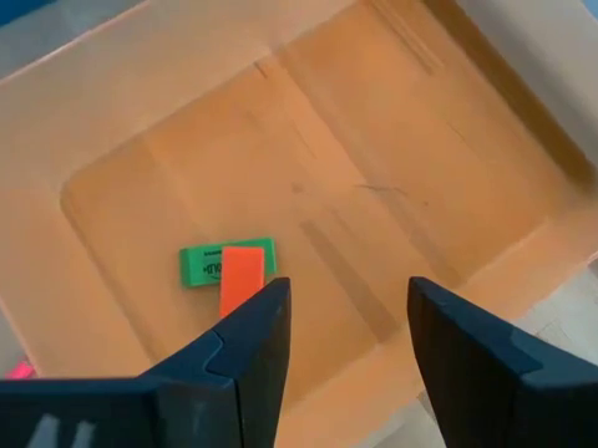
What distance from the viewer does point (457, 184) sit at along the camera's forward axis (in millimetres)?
221

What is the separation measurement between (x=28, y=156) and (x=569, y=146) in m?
0.288

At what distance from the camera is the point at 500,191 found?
0.219m

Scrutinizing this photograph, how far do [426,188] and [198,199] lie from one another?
0.125 meters

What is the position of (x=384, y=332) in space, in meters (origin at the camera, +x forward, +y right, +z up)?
(0.206, 0.044, -0.056)

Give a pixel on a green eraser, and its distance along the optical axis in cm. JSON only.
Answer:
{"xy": [203, 264], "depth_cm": 20.4}

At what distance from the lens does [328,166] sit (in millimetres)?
225

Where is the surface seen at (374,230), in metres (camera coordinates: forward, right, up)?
(0.217, 0.041, -0.004)

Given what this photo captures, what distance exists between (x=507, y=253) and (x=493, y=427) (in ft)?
0.554

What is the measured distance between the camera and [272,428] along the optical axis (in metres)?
0.082

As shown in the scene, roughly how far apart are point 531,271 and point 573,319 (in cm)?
3.3

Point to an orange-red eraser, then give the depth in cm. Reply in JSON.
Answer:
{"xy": [242, 280], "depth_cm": 19.7}

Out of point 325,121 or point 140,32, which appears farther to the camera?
point 325,121

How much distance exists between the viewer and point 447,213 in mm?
218

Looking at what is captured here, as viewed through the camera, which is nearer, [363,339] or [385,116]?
[363,339]

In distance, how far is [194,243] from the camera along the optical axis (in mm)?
217

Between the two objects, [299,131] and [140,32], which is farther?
[299,131]

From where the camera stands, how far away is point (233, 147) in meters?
0.228

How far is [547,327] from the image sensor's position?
204 mm
